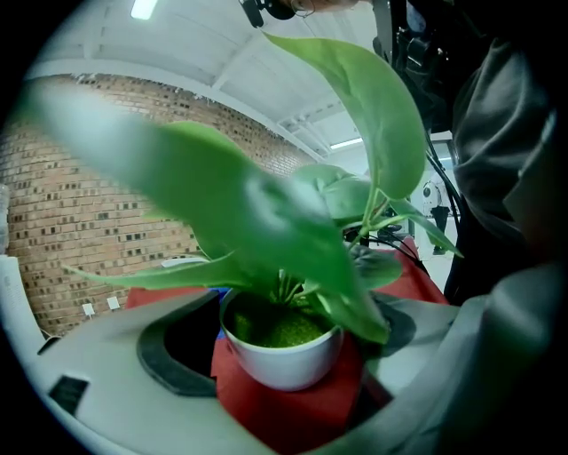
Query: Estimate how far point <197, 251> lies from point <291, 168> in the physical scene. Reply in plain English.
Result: Roughly 2.56 m in a straight line.
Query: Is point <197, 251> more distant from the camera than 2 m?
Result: no
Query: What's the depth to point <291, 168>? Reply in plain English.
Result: That's 2.96 m.
